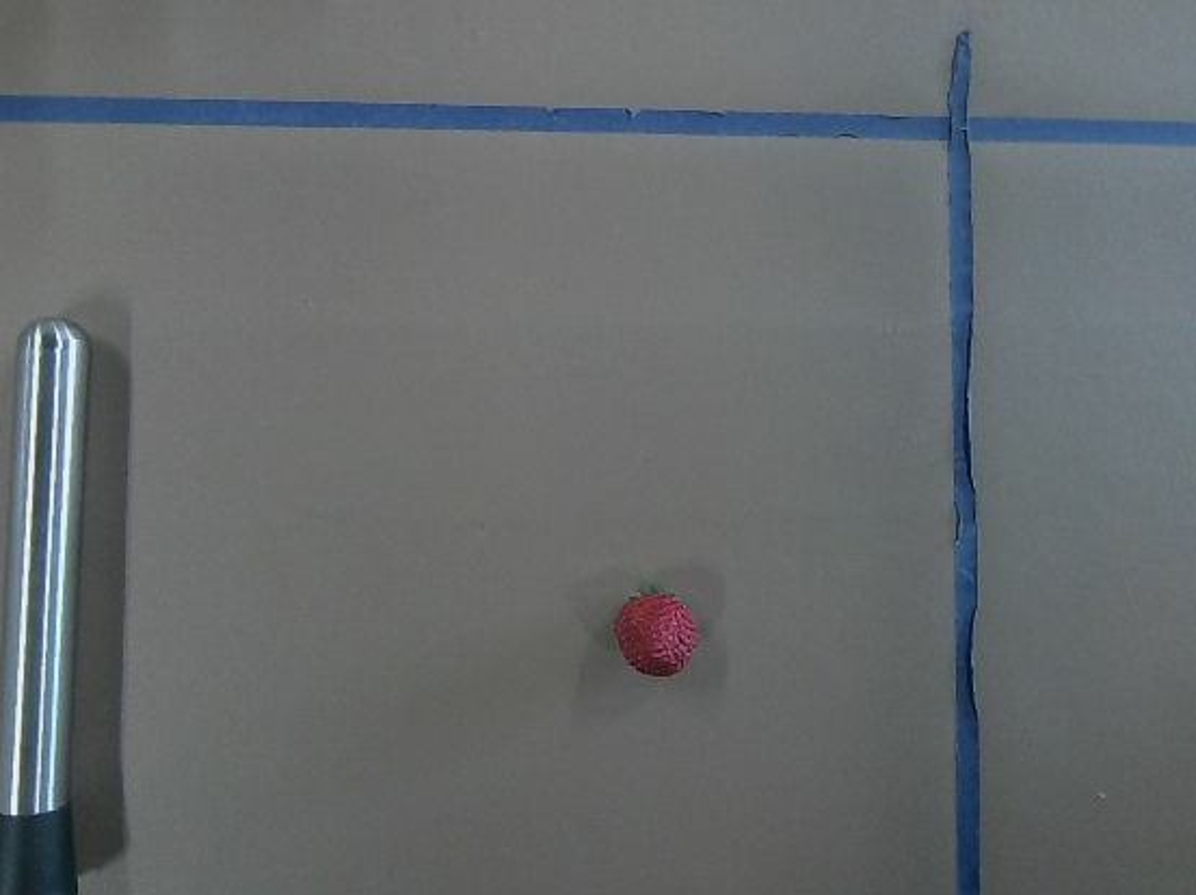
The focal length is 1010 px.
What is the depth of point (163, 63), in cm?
37.5
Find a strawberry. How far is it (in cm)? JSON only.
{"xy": [656, 630], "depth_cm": 36.3}
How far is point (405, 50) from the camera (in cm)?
38.4
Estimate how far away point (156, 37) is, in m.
0.37
